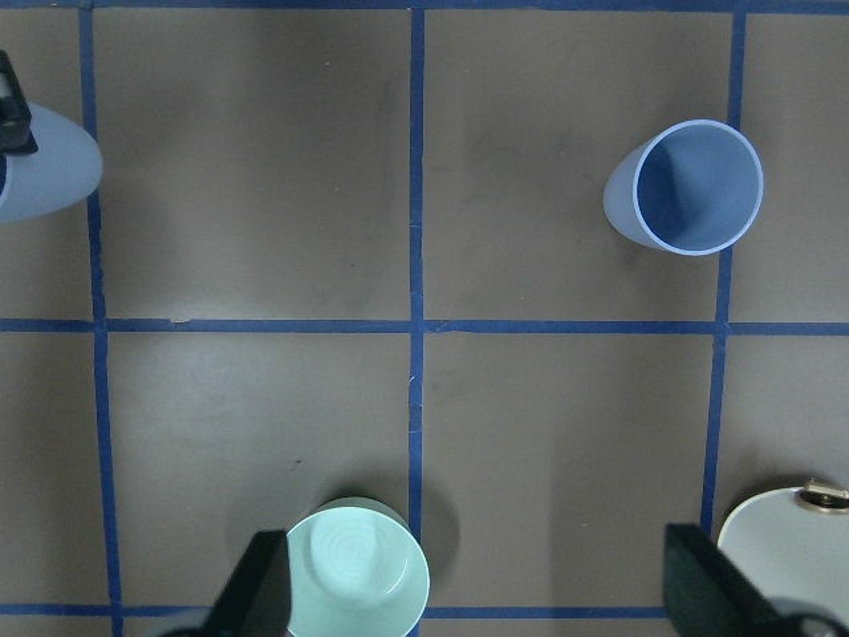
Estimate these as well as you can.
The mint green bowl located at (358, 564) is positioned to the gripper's left.
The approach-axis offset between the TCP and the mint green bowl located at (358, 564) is 12.7 in.
